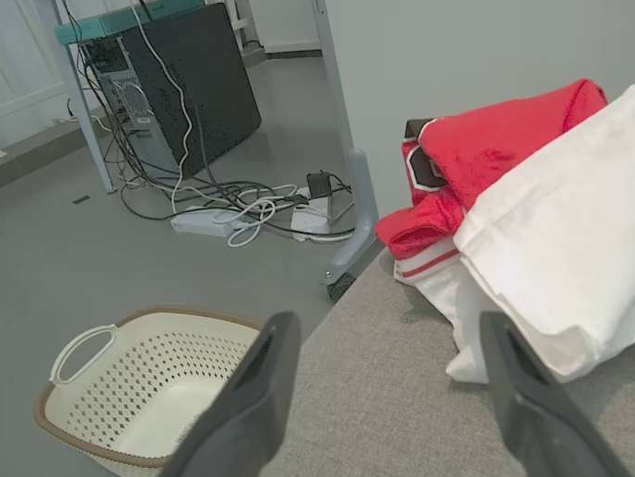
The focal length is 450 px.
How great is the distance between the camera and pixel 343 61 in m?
0.818

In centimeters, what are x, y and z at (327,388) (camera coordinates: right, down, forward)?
(0.5, 8.3, 24.4)

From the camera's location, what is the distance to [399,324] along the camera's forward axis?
264mm

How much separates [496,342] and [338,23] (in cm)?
78.7

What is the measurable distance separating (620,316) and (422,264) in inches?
4.69

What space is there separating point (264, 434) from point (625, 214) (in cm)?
16.0

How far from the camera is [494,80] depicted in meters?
0.676

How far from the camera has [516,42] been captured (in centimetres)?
63.1

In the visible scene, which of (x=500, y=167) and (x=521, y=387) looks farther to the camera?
(x=500, y=167)

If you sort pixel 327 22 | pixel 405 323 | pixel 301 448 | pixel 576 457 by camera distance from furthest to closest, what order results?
pixel 327 22 > pixel 405 323 > pixel 301 448 > pixel 576 457

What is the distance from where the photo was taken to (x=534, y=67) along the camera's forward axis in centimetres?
63.2

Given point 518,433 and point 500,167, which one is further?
point 500,167

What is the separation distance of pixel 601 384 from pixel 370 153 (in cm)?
74.4

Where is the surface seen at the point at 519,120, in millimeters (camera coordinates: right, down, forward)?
(106, -63, 232)

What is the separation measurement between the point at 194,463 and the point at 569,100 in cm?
24.8

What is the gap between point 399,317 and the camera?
26.9 cm

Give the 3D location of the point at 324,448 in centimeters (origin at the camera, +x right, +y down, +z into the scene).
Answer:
(0.3, 10.2, 21.3)

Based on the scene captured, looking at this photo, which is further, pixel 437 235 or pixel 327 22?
pixel 327 22

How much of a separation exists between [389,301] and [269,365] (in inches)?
8.17

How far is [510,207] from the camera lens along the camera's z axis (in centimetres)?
18.2

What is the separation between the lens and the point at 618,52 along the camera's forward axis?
55.7cm

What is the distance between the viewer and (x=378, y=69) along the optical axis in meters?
0.784

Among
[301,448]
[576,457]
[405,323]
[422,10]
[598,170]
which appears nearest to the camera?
[576,457]
